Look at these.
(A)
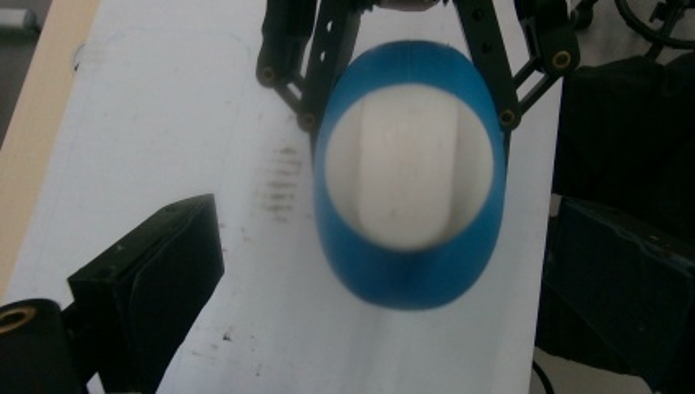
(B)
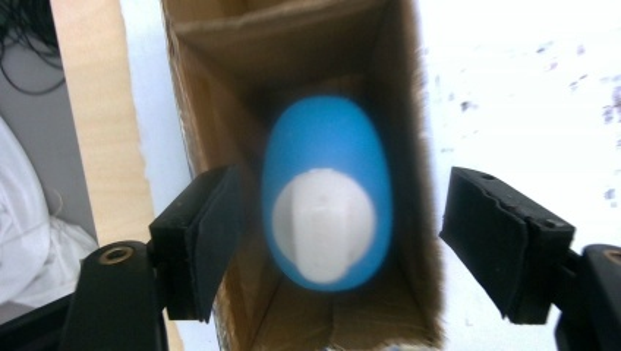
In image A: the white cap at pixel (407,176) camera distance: 7.4cm
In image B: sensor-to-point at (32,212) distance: 102.2cm
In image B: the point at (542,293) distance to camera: 7.2cm
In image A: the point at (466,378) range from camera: 28.8cm
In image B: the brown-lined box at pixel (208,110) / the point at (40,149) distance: 124.6cm
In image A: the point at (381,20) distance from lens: 35.6cm
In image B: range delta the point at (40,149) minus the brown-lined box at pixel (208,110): 90.4cm
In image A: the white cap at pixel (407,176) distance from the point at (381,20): 33.2cm
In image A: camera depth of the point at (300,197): 33.4cm
